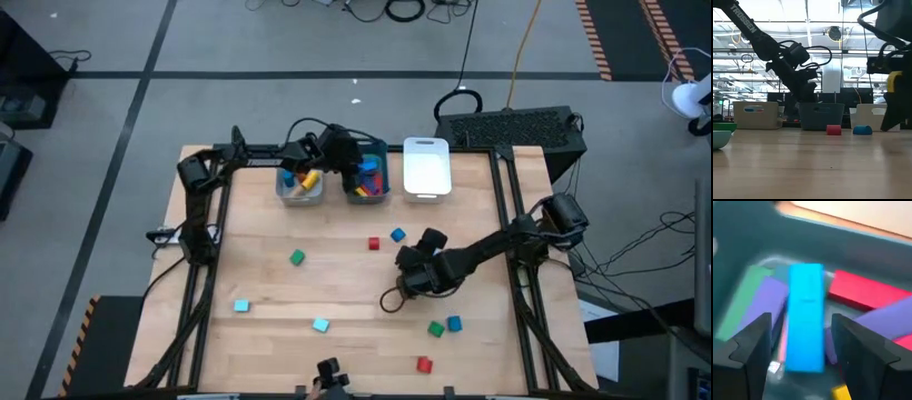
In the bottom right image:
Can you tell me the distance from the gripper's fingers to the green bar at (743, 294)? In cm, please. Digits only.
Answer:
8.2
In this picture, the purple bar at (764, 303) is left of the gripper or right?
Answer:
left
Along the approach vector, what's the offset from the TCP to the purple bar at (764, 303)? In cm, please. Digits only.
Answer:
4.3
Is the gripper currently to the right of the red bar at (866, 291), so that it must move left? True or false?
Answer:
false
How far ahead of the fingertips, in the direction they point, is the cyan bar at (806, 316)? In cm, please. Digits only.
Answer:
2.2
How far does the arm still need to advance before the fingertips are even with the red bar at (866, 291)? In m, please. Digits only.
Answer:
0.057
